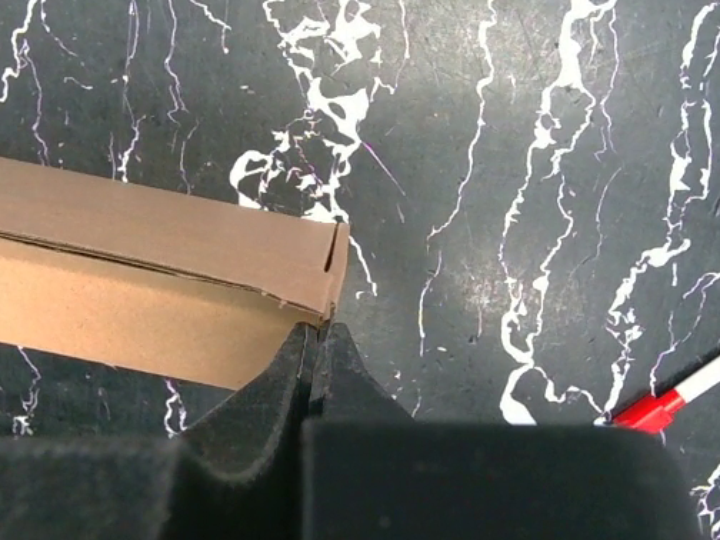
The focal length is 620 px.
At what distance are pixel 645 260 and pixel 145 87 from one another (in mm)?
247

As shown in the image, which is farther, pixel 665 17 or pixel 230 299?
pixel 665 17

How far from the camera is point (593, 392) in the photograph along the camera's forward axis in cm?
31.5

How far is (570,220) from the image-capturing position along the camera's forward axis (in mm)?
292

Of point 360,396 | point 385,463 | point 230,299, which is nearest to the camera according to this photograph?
point 385,463

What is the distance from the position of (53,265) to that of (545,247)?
0.710ft

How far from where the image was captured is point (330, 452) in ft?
0.115

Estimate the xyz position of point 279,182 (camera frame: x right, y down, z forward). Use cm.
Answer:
(-3.8, -4.1, 28.9)

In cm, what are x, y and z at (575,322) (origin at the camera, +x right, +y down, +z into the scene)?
(10.5, 2.6, 30.5)

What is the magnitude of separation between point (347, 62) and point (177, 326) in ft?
0.528

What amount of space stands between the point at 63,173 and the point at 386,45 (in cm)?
15.6

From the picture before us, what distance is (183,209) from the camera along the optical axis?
24.7 cm

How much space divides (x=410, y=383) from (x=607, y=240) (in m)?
0.118

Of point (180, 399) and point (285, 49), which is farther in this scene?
point (180, 399)

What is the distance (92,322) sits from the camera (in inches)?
6.38

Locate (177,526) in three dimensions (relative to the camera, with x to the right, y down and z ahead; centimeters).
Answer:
(-1.1, 1.5, 3.7)

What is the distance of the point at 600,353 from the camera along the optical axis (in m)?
0.310

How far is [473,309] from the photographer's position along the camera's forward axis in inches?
11.97

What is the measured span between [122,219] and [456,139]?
5.99 inches

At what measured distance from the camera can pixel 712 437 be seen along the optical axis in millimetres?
321

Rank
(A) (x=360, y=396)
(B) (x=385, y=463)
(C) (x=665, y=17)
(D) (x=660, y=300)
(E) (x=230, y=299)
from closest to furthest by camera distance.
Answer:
(B) (x=385, y=463), (A) (x=360, y=396), (E) (x=230, y=299), (C) (x=665, y=17), (D) (x=660, y=300)

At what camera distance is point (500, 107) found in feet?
0.914

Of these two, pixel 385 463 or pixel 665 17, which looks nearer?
pixel 385 463
